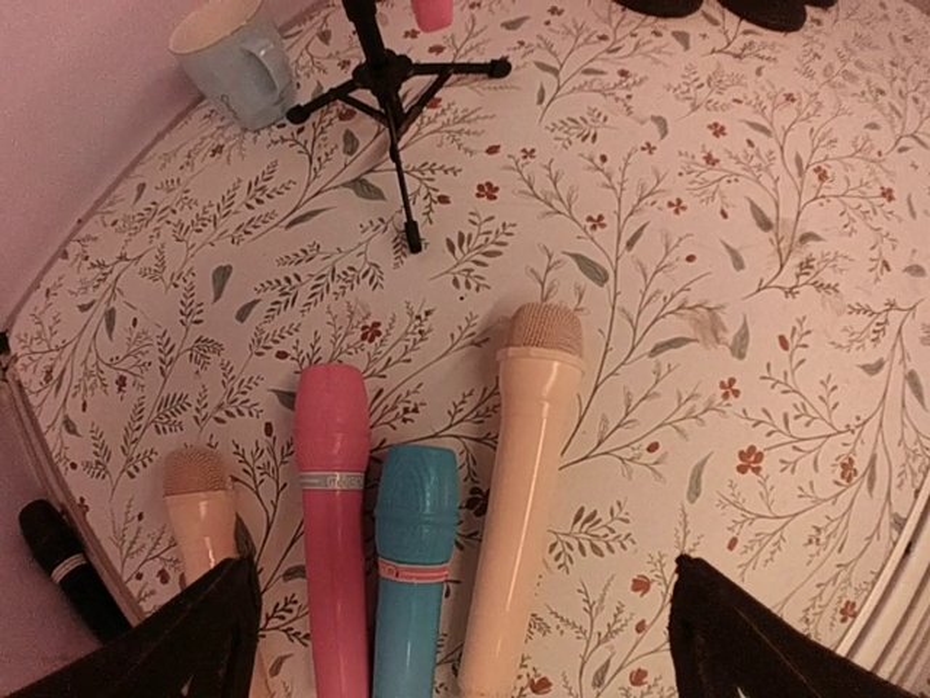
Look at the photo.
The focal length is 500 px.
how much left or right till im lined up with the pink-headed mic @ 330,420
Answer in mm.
70 mm to the left
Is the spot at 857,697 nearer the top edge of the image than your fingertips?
no
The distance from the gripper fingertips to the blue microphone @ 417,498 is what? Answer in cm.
14.6 cm
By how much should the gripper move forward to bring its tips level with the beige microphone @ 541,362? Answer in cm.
15.6 cm
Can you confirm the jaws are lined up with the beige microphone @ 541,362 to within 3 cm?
no
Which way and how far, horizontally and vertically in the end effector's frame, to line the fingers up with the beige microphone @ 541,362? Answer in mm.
40 mm to the right, 28 mm down
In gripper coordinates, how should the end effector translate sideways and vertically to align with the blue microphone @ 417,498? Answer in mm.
22 mm to the left, 83 mm down
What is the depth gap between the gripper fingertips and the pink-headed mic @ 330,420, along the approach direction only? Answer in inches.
5.9 in
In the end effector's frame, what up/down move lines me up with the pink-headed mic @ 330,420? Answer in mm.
60 mm down
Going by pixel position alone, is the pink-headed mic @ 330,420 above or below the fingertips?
above
